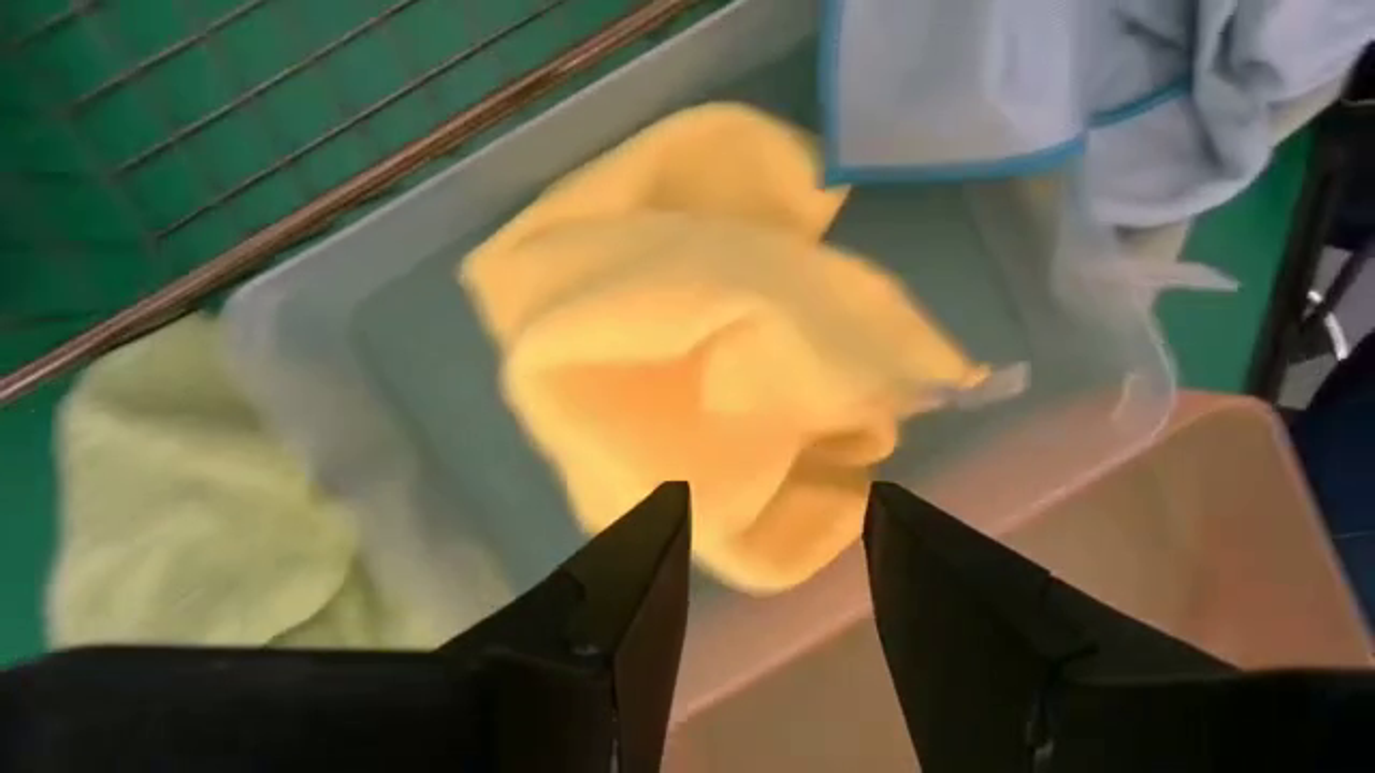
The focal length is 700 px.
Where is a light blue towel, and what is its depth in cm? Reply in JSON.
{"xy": [976, 86], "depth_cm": 20.4}
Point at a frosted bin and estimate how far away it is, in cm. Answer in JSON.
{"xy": [359, 346], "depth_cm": 26.8}
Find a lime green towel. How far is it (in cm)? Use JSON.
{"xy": [207, 557], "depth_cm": 24.9}
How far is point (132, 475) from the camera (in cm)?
24.6
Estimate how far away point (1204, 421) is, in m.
0.241
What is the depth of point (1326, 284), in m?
0.304
